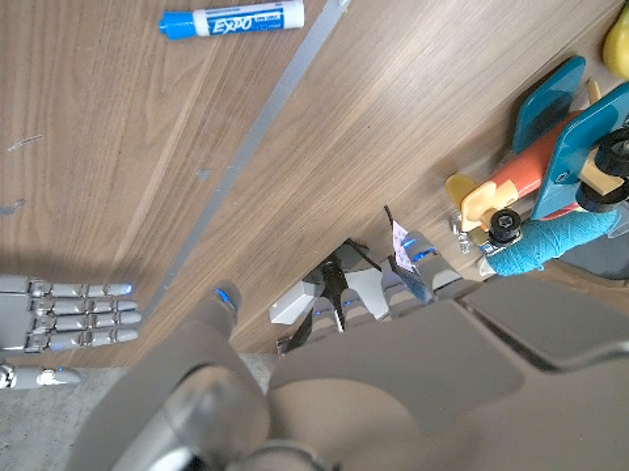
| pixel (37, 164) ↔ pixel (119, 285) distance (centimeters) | 19.8 |
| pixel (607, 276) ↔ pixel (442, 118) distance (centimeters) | 147.6 |
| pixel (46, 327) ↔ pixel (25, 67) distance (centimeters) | 29.8 |
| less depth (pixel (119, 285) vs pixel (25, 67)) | pixel (25, 67) |
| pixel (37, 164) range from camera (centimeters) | 29.9 |
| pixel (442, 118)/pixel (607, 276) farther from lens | pixel (607, 276) |
